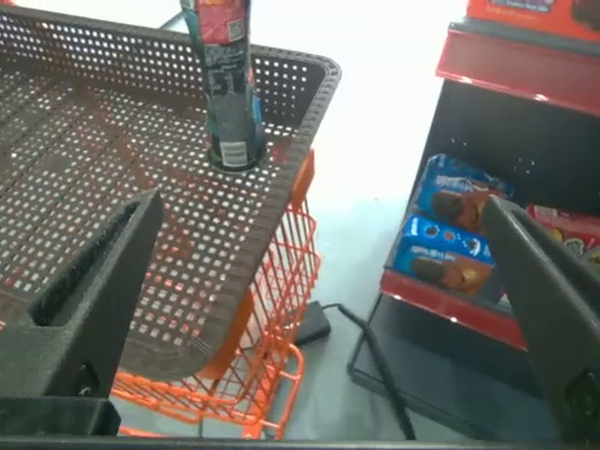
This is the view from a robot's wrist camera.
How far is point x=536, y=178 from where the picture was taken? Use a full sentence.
Point x=536, y=178 is at a depth of 0.662 meters.

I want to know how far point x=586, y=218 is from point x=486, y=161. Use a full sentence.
A straight line from point x=586, y=218 to point x=486, y=161 would be 0.167 meters long.

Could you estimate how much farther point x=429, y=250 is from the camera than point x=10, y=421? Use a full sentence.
Compared with point x=10, y=421, point x=429, y=250 is farther from the lens by 0.553 meters.

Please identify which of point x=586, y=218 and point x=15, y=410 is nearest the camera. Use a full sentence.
In the depth comparison of point x=586, y=218 and point x=15, y=410, the closer one is point x=15, y=410.

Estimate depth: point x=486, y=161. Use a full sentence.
Measured from the camera, point x=486, y=161 is 0.685 meters away.

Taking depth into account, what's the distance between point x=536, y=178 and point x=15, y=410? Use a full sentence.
From point x=536, y=178 to point x=15, y=410 it is 0.743 meters.

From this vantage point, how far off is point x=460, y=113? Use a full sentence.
Relative to the camera, point x=460, y=113 sits at a depth of 0.654 meters.

